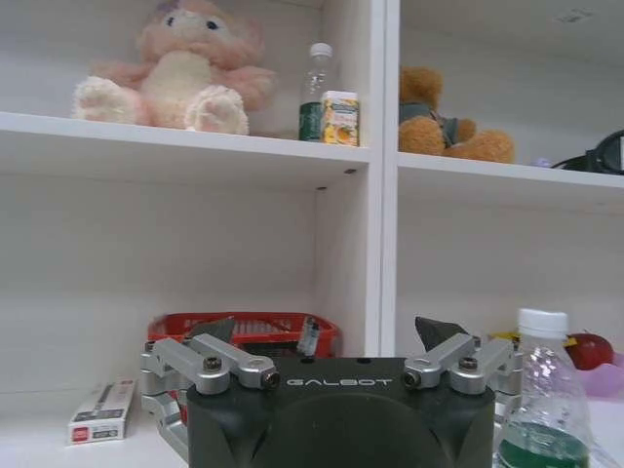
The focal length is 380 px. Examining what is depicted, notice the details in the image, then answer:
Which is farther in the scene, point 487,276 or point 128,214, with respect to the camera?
point 487,276

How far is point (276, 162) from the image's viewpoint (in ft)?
1.532

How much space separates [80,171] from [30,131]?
0.180 m

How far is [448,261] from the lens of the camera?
746mm

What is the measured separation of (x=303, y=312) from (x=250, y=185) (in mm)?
237

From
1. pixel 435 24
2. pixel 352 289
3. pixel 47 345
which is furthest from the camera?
pixel 435 24

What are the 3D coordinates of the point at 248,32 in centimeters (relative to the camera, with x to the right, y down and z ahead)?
(-9.1, -31.6, 58.8)

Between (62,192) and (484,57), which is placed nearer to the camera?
(62,192)

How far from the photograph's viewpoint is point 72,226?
0.586 metres

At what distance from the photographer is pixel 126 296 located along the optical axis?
1.972ft

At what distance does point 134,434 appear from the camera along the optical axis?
44.2 centimetres

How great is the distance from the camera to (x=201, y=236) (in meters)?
0.633

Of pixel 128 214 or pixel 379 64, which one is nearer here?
pixel 379 64

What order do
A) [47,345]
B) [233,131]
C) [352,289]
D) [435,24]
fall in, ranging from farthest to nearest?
[435,24] > [47,345] > [352,289] > [233,131]

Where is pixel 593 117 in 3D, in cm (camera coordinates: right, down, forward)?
(64.7, -26.8, 85.3)

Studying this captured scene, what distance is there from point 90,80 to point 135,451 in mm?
405

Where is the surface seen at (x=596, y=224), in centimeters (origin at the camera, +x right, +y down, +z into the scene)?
(63.9, -2.5, 83.4)

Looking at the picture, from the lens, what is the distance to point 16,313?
563 mm

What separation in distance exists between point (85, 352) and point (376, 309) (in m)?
0.454

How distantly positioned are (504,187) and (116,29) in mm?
664

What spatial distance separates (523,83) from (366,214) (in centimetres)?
60.4

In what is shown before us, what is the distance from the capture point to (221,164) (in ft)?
1.570

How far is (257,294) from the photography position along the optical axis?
65.1 centimetres
